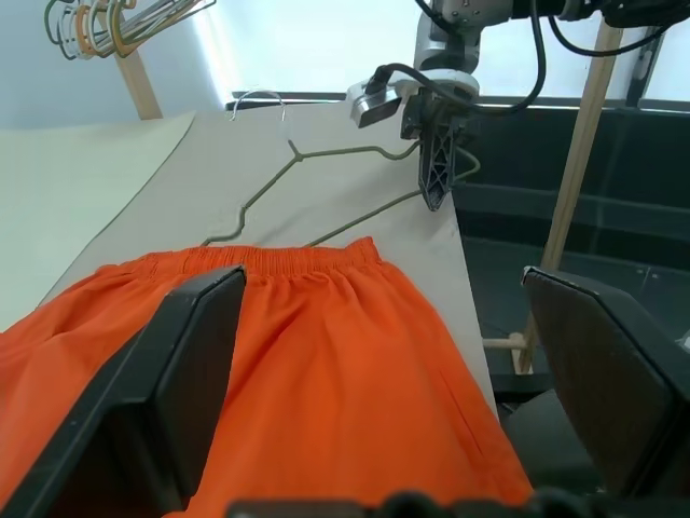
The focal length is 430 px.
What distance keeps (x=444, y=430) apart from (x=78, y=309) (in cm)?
30.3

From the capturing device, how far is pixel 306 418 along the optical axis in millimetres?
259

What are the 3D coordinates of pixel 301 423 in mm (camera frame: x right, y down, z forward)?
(-26, 99, 256)

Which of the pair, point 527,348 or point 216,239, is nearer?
point 216,239

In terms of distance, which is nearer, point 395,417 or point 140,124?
point 395,417

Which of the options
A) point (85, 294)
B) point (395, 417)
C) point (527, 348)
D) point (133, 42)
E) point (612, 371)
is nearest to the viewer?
point (612, 371)

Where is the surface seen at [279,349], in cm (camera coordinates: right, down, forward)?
(-4.6, 6.3, 30.1)

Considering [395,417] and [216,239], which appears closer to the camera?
[395,417]

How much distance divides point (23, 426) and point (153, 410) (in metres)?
0.286

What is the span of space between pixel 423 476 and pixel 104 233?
44.4cm

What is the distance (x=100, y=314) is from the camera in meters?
0.345

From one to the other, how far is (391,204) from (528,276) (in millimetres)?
362

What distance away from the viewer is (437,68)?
40.9 cm

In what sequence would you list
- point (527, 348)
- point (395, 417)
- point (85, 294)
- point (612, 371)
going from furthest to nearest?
point (527, 348), point (85, 294), point (395, 417), point (612, 371)

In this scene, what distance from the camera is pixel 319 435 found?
24.9 cm

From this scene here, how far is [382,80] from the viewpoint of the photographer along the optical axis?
40.7 centimetres

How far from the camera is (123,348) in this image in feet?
0.223

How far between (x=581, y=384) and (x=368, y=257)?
293 mm

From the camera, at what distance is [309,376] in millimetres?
282

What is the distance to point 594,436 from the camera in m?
0.076

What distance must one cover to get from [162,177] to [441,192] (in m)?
0.389

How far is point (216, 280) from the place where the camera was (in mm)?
89

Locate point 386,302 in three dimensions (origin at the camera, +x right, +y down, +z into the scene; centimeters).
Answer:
(3.1, 3.1, 31.1)
